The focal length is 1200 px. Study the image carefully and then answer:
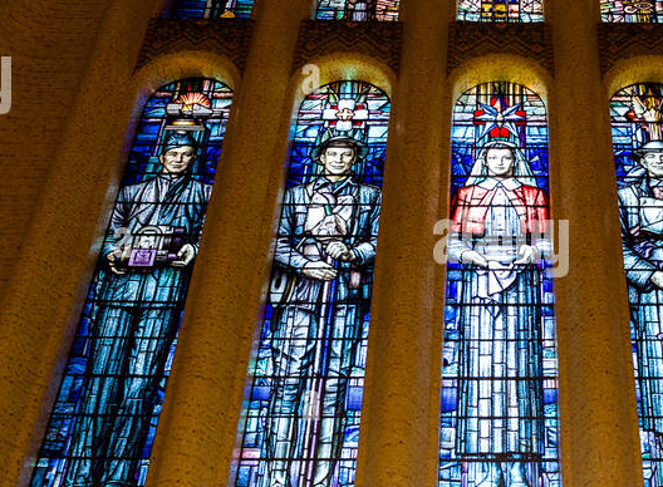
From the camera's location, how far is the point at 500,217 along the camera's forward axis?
8273 millimetres

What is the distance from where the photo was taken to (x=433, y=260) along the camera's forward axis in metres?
7.79

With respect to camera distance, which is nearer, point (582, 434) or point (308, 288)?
point (582, 434)

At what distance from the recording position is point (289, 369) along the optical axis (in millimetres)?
7672

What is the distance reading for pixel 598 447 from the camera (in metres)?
6.52

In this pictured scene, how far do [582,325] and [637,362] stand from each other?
1.82 ft

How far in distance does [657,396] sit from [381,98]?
3.41 metres

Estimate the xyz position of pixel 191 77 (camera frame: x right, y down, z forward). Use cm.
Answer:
(-108, -130, 979)

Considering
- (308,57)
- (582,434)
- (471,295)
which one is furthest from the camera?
(308,57)

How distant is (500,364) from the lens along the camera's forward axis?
7502mm

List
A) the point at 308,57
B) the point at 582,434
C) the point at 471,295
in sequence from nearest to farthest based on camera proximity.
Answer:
the point at 582,434, the point at 471,295, the point at 308,57

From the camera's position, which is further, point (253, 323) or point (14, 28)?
point (14, 28)

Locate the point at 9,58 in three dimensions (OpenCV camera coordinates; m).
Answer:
(-2.40, -1.39, 9.61)

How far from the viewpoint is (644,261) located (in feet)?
26.1

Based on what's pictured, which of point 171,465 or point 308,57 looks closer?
point 171,465

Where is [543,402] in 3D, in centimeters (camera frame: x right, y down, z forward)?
(130, 98, 728)

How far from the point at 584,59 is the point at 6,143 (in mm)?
4213

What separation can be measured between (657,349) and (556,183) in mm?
1433

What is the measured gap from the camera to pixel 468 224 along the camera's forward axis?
27.2 feet

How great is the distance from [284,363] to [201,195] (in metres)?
1.73

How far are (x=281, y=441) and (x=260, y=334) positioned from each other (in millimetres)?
833

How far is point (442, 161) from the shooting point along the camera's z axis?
8458 mm

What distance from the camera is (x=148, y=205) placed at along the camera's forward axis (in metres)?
8.89
